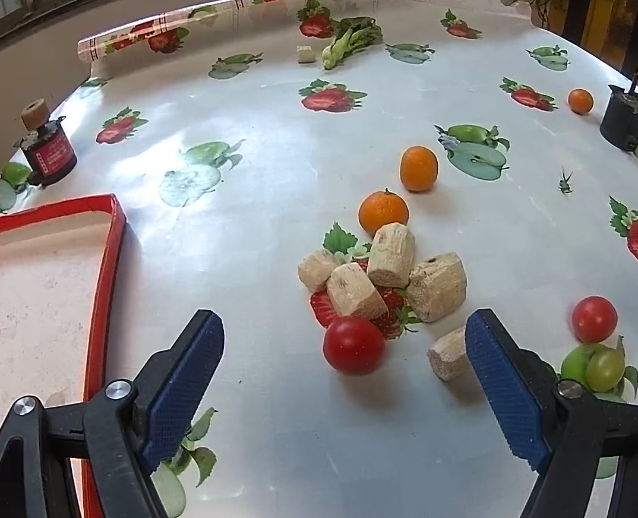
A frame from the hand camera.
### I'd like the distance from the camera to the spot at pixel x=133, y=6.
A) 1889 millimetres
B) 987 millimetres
B) 987 millimetres

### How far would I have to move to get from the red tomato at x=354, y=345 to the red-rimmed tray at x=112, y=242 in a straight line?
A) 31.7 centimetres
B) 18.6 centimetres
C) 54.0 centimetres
B) 18.6 centimetres

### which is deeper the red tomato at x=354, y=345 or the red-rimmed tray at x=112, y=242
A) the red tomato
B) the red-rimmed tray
B) the red-rimmed tray

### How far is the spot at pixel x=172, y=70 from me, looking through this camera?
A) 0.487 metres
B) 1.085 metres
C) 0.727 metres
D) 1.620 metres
A) 0.487 metres

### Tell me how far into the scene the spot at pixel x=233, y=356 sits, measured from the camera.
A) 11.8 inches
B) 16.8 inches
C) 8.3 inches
C) 8.3 inches

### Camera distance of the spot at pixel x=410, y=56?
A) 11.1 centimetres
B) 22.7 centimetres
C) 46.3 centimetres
C) 46.3 centimetres

